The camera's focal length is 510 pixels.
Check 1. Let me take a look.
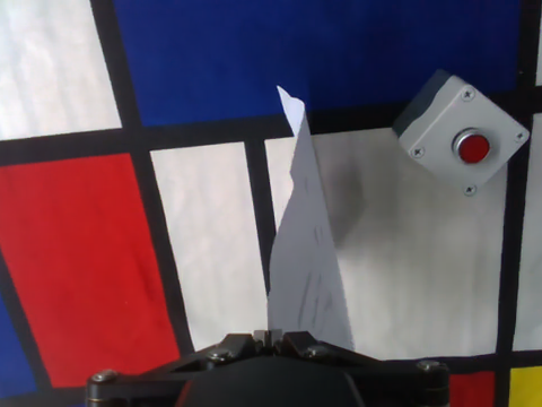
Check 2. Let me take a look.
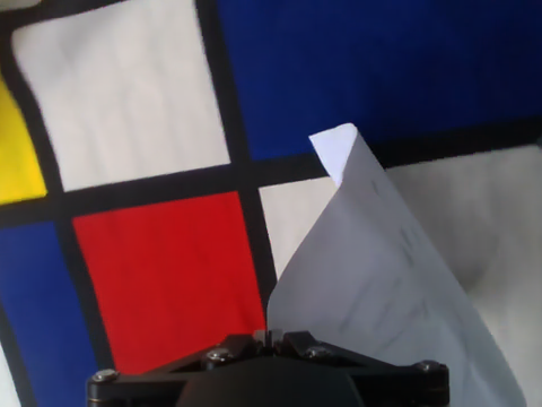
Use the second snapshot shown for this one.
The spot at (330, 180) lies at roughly 46.4 cm from the camera.
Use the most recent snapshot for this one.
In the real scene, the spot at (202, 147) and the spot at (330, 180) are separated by 12.1 cm, point to point.
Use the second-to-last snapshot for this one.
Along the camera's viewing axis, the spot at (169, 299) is 59.9 cm out.
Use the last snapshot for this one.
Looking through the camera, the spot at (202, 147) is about 47.1 cm away.
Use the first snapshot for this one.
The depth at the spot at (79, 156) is 52.8 cm.
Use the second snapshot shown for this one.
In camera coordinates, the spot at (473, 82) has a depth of 42.7 cm.
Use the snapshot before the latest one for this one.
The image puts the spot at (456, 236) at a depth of 55.7 cm.
